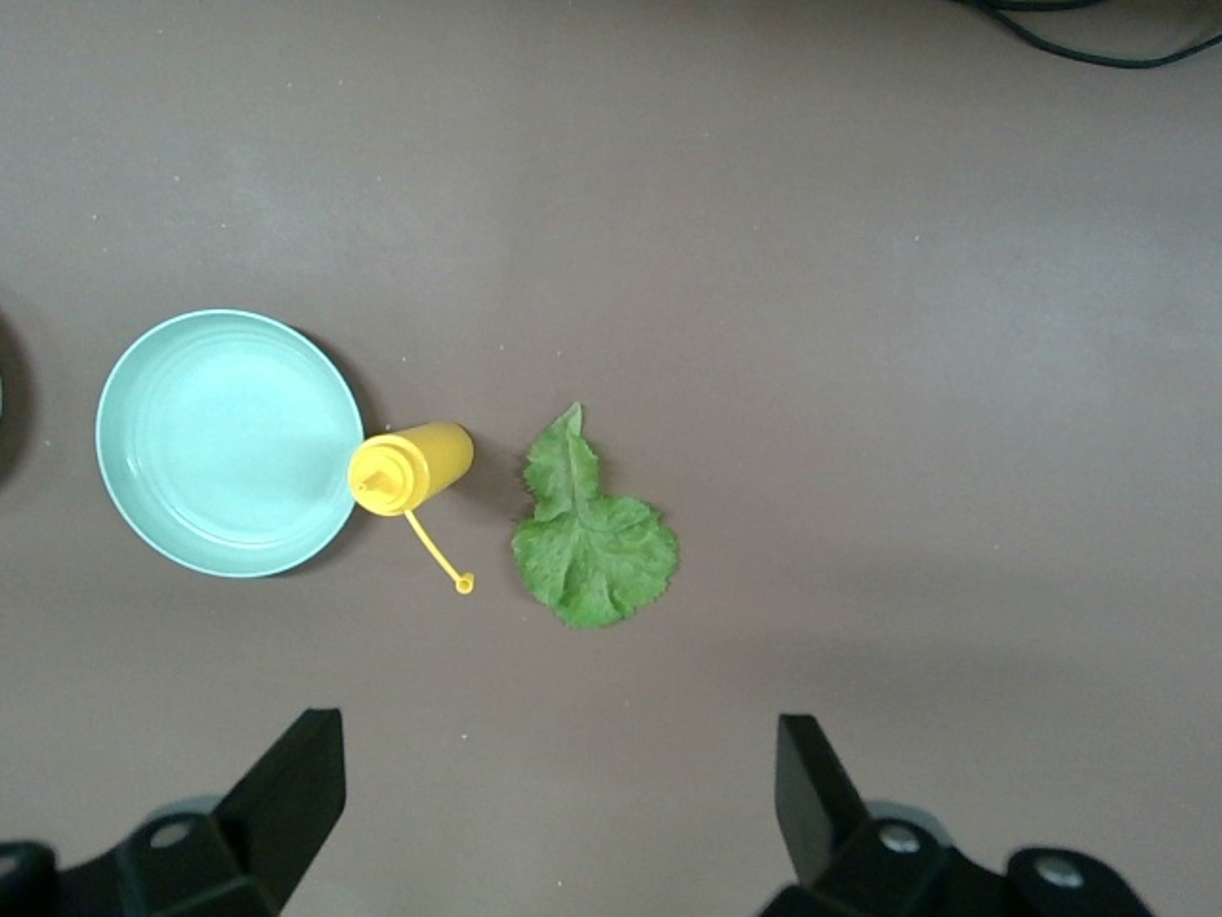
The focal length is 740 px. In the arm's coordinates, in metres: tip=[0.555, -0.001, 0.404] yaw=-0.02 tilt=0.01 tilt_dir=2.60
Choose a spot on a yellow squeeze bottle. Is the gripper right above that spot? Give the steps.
Yellow squeeze bottle: at (396, 469)
Going straight down, the gripper lands at: (602, 481)
Error right in the picture ~ -0.113 m
Error up in the picture ~ 0.029 m
Picture right, in the arm's axes = (cos(yaw), sin(yaw)) = (cos(-0.02), sin(-0.02)) = (1.000, -0.020)
Picture up, in the arm's axes = (-sin(yaw), cos(yaw)) = (0.020, 1.000)
Move = error right * picture right + error up * picture up = -0.113 * (1.000, -0.020) + 0.029 * (0.020, 1.000) = (-0.112, 0.031) m
Goal = tip + move = (0.555, -0.001) + (-0.112, 0.031) = (0.443, 0.030) m
Distance to move = sqrt((-0.112)**2 + 0.031**2) = 0.116 m
Lined up (within 0.02 m)? 0.116 >= 0.02, so no
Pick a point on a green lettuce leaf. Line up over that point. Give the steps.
Green lettuce leaf: at (596, 554)
Going straight down, the gripper lands at: (602, 481)
Error right in the picture ~ -0.005 m
Error up in the picture ~ -0.055 m
Picture right, in the arm's axes = (cos(yaw), sin(yaw)) = (cos(-0.02), sin(-0.02)) = (1.000, -0.020)
Picture up, in the arm's axes = (-sin(yaw), cos(yaw)) = (0.020, 1.000)
Move = error right * picture right + error up * picture up = -0.005 * (1.000, -0.020) + (-0.055) * (0.020, 1.000) = (-0.006, -0.055) m
Goal = tip + move = (0.555, -0.001) + (-0.006, -0.055) = (0.549, -0.056) m
Distance to move = sqrt((-0.006)**2 + (-0.055)**2) = 0.055 m
Lined up before the move (within 0.02 m)? 0.055 >= 0.02, so no
